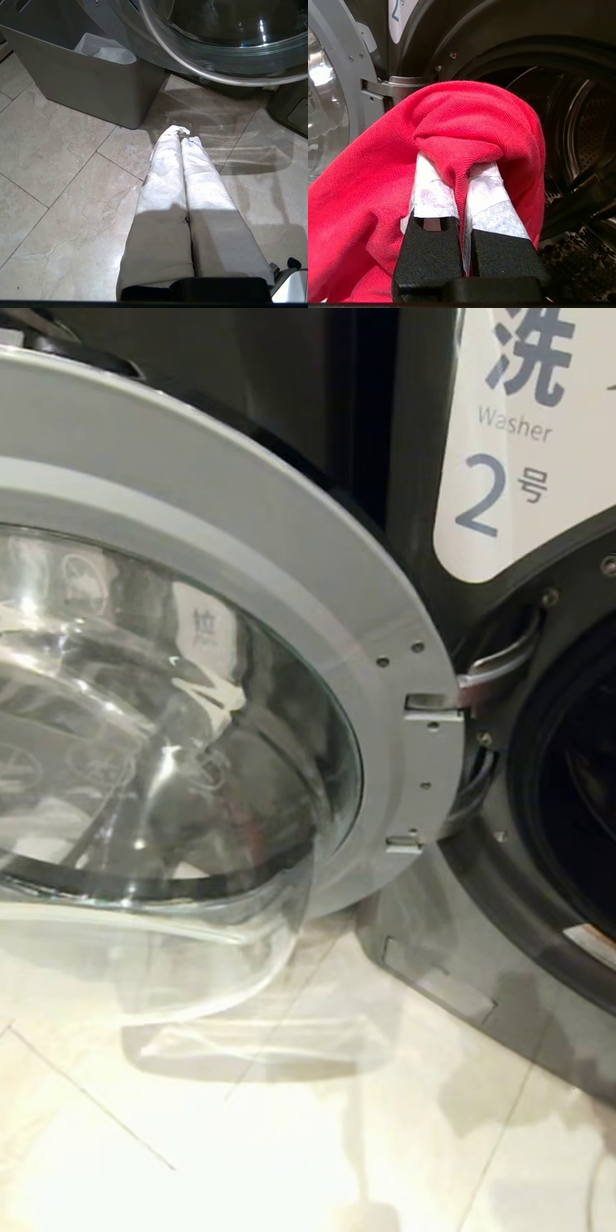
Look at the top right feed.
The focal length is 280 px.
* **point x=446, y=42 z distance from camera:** 41 cm
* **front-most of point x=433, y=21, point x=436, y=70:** Point x=433, y=21
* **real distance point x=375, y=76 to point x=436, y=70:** 10 cm
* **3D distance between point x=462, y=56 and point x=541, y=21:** 12 cm
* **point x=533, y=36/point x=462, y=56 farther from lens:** Point x=462, y=56
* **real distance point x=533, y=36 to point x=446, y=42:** 13 cm
